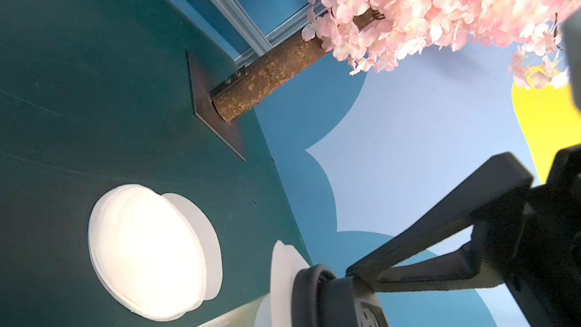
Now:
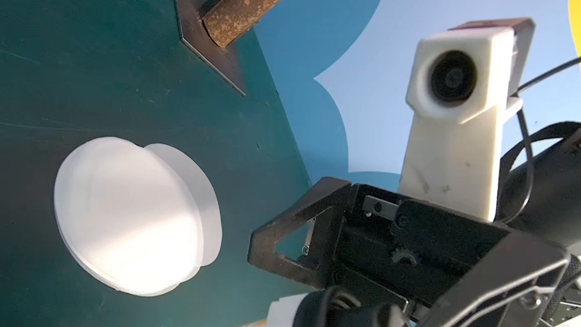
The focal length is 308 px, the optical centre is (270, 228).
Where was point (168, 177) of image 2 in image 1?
[179, 221]
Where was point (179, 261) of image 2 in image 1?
[186, 292]
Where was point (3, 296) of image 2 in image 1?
[43, 303]
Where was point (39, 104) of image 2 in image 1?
[85, 155]
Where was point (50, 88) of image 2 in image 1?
[94, 144]
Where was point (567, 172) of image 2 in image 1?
moved
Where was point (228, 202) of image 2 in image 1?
[228, 248]
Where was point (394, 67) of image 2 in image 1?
[373, 142]
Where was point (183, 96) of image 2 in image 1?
[194, 157]
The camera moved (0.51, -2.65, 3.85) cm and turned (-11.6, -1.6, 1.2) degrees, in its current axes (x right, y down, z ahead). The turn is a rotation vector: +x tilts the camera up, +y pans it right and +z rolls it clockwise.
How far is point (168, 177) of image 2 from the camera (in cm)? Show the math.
In image 1: (179, 221)
Lens distortion: small
Without the rotation = (179, 221) rotated by (11.6, 1.6, -1.2) degrees = (185, 160)
Parallax in x = 185 − 168 = 17 px
Pixels from centre = 185 − 270 = -85 px
Depth = (focal length × move right − pixels from centre × move ahead) / parallax = (308 × 0.51 − (-85) × 3.85) / 17 = (157.08 − (-327.25)) / 17 = 484.33 / 17 = 28.5 cm
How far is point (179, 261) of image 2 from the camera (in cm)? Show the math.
In image 1: (186, 292)
Lens distortion: small
Without the rotation = (186, 292) rotated by (11.6, 1.6, -1.2) degrees = (198, 230)
Parallax in y = 230 − 261 = -31 px
Pixels from centre = 230 − 228 = 2 px
Depth = (focal length × move down − pixels from centre × move ahead) / parallax = (308 × (-2.65) − 2 × 3.85) / (-31) = (-816.2 − 7.7) / (-31) = -823.9 / (-31) = 26.6 cm
